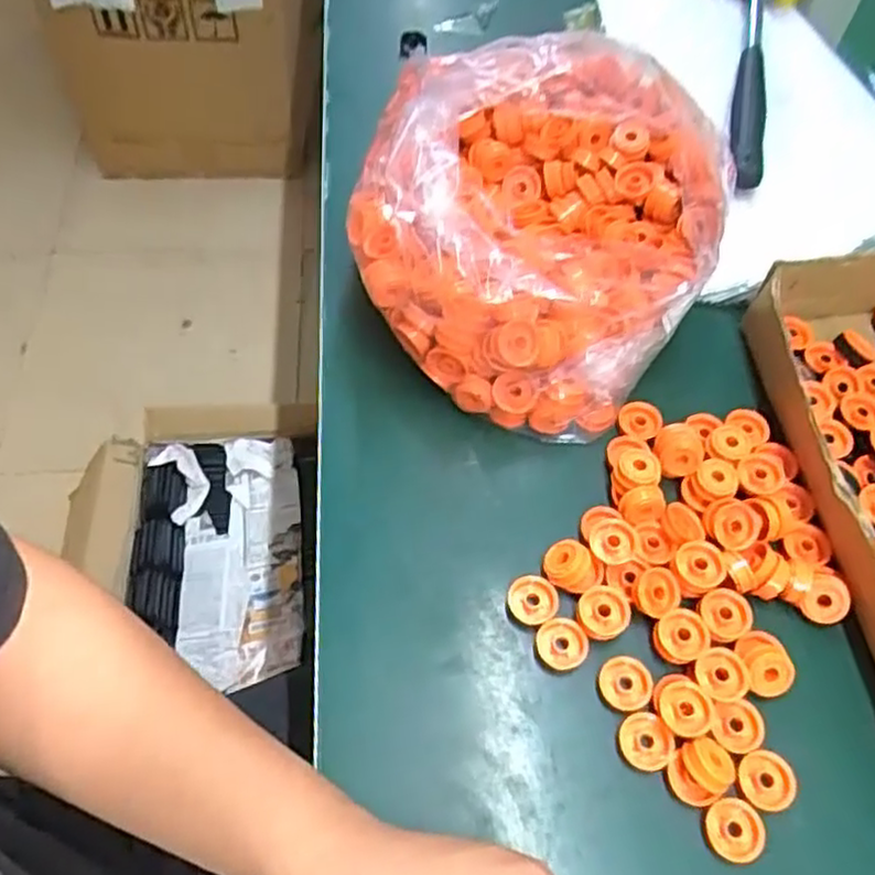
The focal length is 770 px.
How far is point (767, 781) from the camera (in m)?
0.36
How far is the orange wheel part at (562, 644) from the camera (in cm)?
39.5
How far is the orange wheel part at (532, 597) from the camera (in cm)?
40.8
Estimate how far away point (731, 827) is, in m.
0.35
